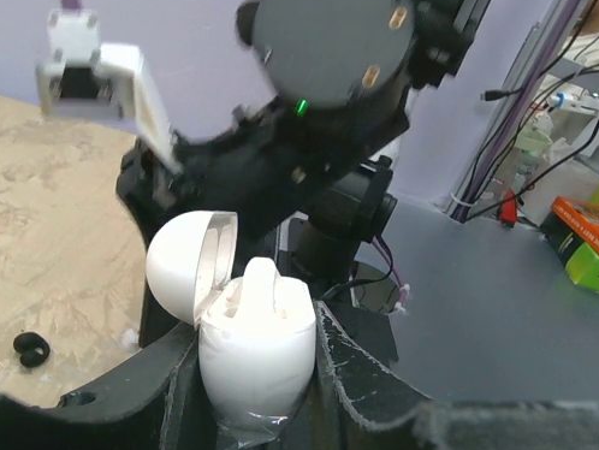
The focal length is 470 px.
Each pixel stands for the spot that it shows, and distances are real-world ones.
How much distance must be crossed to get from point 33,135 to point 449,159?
2.000 feet

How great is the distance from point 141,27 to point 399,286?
50.6 centimetres

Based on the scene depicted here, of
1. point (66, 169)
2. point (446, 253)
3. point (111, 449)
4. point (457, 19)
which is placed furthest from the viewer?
point (446, 253)

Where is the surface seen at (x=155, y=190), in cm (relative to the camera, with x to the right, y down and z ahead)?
(-6.8, -1.6, 22.2)

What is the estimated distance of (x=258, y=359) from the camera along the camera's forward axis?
0.283ft

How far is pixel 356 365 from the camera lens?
0.091 m

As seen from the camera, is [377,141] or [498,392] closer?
[377,141]

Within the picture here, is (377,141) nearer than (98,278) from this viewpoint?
Yes

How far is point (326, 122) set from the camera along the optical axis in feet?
0.592

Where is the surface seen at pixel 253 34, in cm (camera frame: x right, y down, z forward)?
(-1.6, -6.8, 16.7)

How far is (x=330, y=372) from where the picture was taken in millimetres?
87

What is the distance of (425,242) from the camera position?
2.209 feet

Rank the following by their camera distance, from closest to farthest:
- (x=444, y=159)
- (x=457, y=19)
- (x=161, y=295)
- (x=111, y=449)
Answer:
(x=111, y=449), (x=161, y=295), (x=457, y=19), (x=444, y=159)

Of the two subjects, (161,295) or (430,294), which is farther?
(430,294)

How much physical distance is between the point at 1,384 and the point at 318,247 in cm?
29.6

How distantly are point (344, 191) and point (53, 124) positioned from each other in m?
0.450

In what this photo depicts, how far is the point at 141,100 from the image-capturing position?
20.7cm

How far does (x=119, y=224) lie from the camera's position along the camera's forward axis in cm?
50.0

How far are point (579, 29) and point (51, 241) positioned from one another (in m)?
0.709

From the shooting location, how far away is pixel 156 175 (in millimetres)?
226

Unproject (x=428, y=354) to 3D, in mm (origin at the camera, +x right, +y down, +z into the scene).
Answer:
(129, 129, 467)

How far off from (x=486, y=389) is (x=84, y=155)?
0.540 m

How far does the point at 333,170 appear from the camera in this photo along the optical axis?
24.1 centimetres
